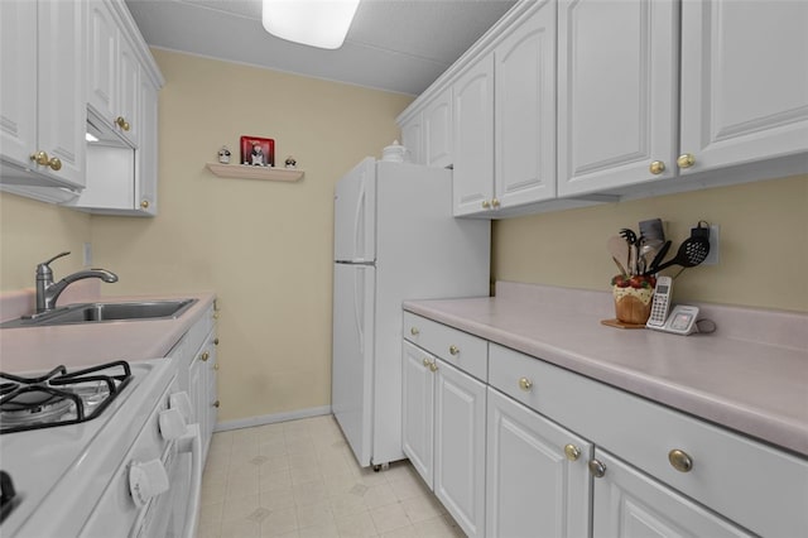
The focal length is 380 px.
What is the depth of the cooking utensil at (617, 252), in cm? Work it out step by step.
Opposite edges: (619, 235), (619, 272)
Real span across the line of sight ~ 14.1 cm
Span in the image = 272 - 235 = 37 px
Depth = focal length * real span / span in the image = 380 * 14.1 / 37 = 144.8 cm
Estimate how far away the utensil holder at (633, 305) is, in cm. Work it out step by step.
Opposite edges: (613, 302), (652, 302)
Real span across the line of sight ~ 13.0 cm
Span in the image = 652 - 613 = 39 px
Depth = focal length * real span / span in the image = 380 * 13.0 / 39 = 126.7 cm
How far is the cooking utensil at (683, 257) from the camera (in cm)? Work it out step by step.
Opposite edges: (658, 272), (696, 237)
Real span across the line of sight ~ 16.4 cm
Span in the image = sqrt((696 - 658)**2 + (272 - 237)**2) = 52 px
Depth = focal length * real span / span in the image = 380 * 16.4 / 52 = 119.8 cm
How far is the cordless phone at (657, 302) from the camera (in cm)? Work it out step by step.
Opposite edges: (667, 276), (655, 328)
Real span across the line of sight ~ 17.6 cm
Span in the image = sqrt((667 - 655)**2 + (328 - 276)**2) = 53 px
Depth = focal length * real span / span in the image = 380 * 17.6 / 53 = 126.2 cm
